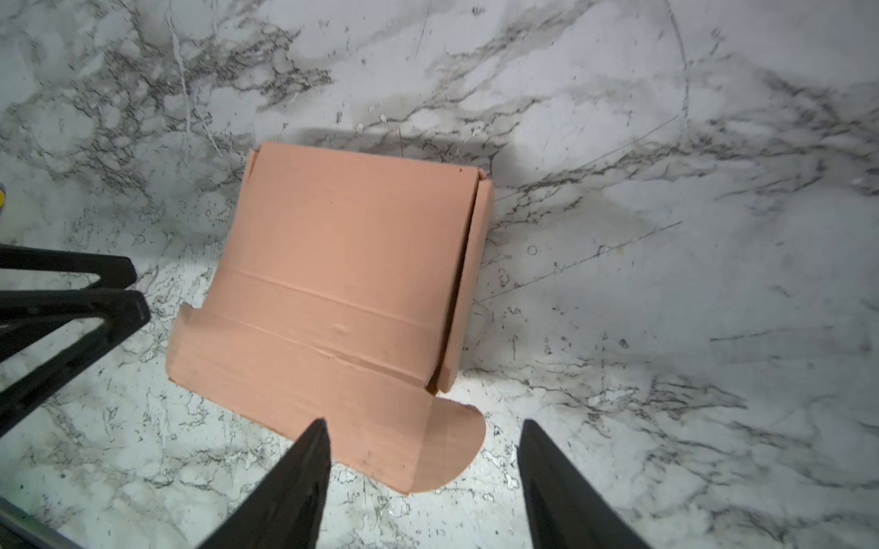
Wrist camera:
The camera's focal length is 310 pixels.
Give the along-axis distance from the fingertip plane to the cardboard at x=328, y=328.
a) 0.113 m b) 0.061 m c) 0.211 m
b
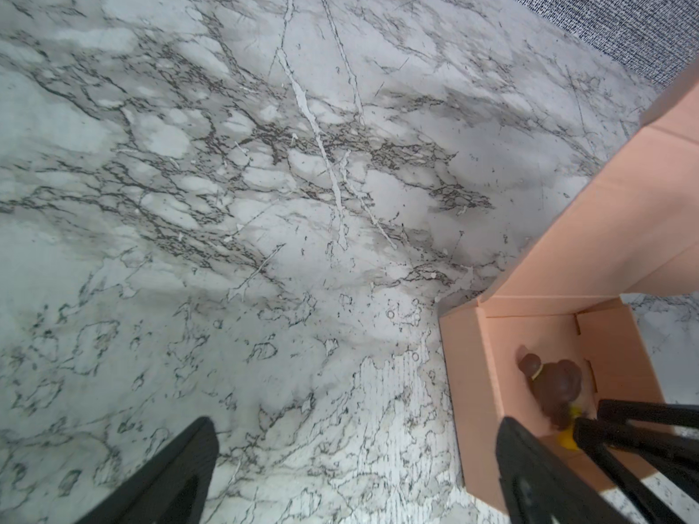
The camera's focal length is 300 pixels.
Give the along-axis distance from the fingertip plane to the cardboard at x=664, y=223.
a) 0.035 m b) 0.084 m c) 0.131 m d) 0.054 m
b
